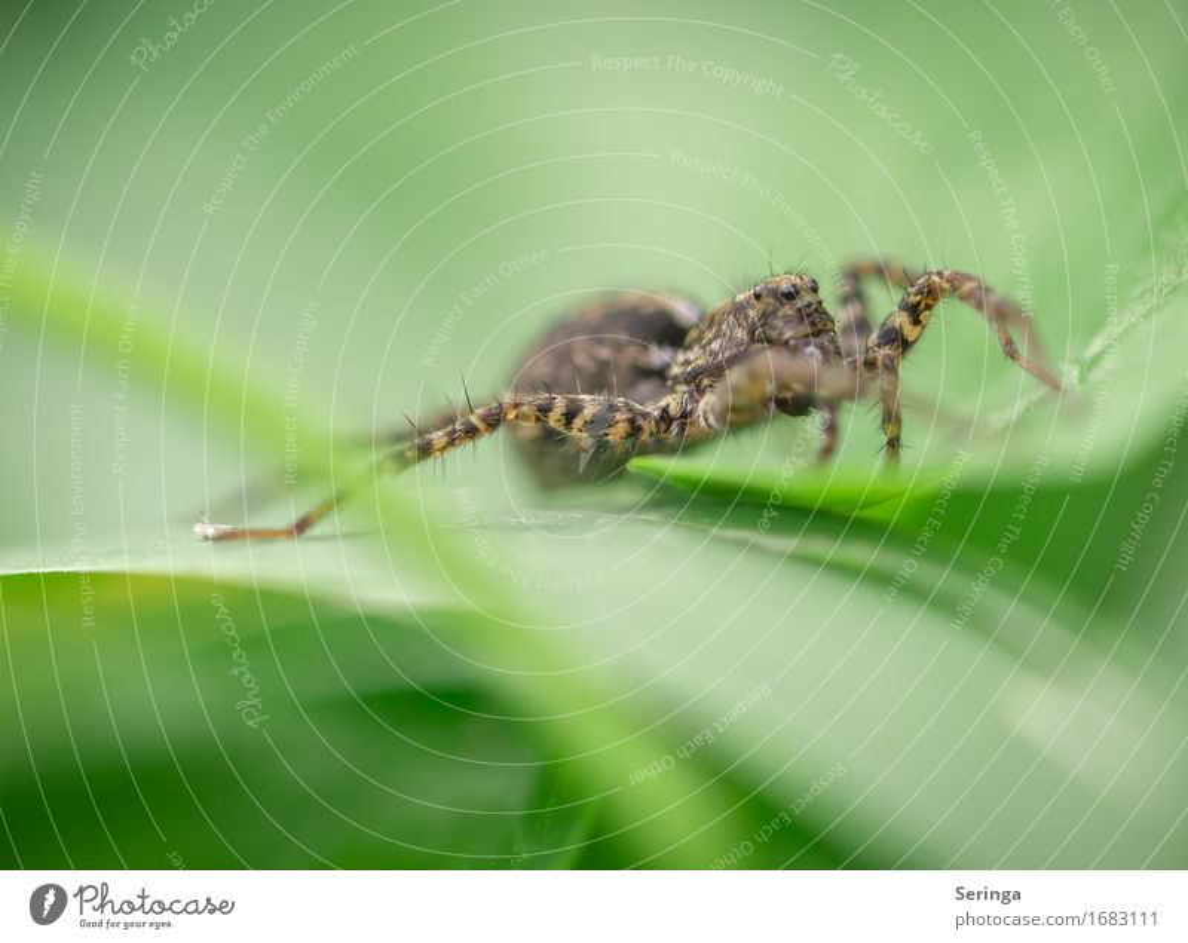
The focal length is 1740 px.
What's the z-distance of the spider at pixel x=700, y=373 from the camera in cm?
Along the camera's viewing axis, the spider at pixel x=700, y=373 is 3.4 cm out.

